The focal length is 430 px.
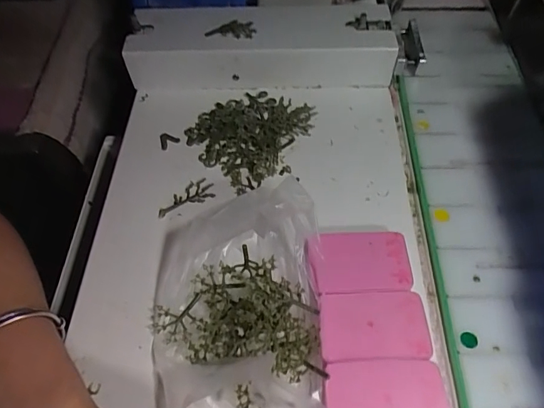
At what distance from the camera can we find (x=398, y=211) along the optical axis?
34.7cm

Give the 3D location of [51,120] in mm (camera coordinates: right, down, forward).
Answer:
(-269, -102, 523)

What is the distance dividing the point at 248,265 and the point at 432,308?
0.448ft

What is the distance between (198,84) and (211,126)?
0.06 meters

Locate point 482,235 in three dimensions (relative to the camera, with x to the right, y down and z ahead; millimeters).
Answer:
(157, 24, 320)

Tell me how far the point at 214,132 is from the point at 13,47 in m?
0.48

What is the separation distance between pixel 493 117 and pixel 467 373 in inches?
8.94

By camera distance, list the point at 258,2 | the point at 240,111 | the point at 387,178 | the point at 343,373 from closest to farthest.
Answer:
the point at 343,373 → the point at 387,178 → the point at 240,111 → the point at 258,2

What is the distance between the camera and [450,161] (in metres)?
0.36

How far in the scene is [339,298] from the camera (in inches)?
11.37

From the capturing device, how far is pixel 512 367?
0.27 metres

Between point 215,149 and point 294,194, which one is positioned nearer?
point 294,194

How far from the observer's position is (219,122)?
0.40 metres

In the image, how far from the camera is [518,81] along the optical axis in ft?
1.32

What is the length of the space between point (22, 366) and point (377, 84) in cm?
37.3

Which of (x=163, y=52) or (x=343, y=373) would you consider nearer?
(x=343, y=373)

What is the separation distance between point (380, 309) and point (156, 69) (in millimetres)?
308

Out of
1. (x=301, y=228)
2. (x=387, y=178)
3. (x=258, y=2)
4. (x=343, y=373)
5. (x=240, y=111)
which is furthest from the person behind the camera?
(x=258, y=2)

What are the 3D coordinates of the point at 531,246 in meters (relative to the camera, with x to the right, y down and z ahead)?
(0.192, 0.032, 0.317)

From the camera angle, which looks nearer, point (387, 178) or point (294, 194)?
point (294, 194)

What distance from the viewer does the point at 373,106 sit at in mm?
421

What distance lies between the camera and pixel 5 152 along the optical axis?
505mm

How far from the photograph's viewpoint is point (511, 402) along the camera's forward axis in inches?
10.29
